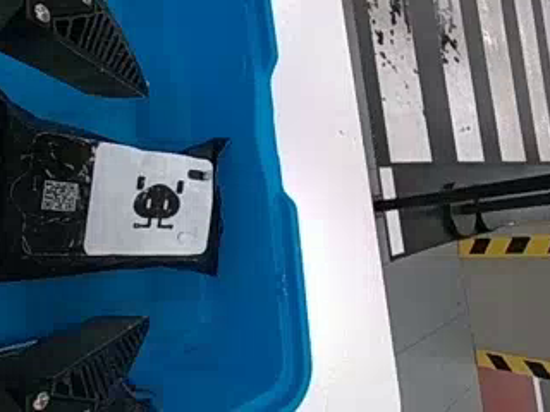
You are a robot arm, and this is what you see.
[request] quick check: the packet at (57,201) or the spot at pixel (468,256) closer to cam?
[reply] The packet at (57,201)
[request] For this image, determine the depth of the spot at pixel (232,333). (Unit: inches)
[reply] Approx. 9 in
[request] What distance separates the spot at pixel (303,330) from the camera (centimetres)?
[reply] Approx. 21 cm
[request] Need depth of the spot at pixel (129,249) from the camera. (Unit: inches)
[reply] Approx. 7 in
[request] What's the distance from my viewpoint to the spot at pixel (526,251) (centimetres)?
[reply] Approx. 178 cm
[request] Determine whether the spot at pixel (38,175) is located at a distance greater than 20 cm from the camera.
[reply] No
